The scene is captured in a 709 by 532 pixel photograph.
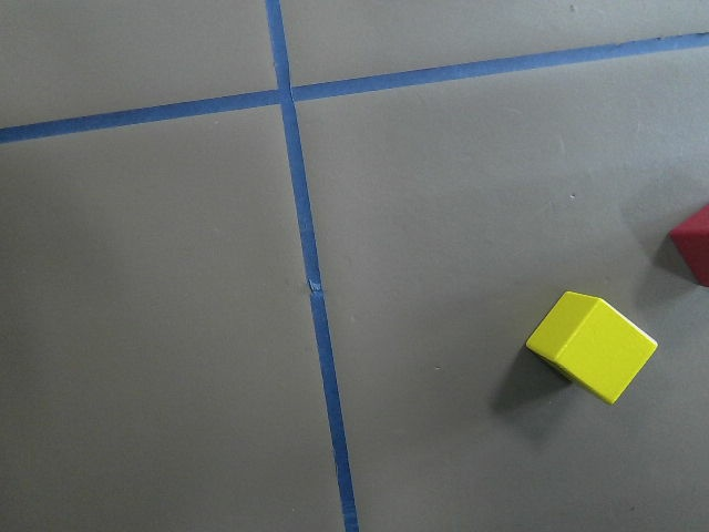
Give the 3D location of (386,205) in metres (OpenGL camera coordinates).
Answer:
(0.022, 0.044, -0.360)

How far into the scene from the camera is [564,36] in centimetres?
35.8

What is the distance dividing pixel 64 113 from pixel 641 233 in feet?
1.344

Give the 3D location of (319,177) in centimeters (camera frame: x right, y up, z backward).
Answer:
(-2.5, 6.3, -35.7)

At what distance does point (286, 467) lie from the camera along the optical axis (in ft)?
1.203

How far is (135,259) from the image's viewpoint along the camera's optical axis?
355 millimetres

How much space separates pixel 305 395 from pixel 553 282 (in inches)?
7.62

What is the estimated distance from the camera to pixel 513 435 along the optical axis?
372 mm

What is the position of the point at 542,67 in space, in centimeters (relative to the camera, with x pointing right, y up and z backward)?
(13.1, 14.1, -35.9)

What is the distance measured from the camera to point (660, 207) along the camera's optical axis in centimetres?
36.7

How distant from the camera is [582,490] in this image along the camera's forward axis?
37.6 cm

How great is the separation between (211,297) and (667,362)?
0.331 m

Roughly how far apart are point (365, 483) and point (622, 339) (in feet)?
0.654

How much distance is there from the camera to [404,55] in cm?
35.5

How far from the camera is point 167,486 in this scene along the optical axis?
364mm

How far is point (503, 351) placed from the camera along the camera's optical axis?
0.368 m

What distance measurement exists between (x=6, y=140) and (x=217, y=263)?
16.5 centimetres

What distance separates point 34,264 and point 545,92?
0.373m
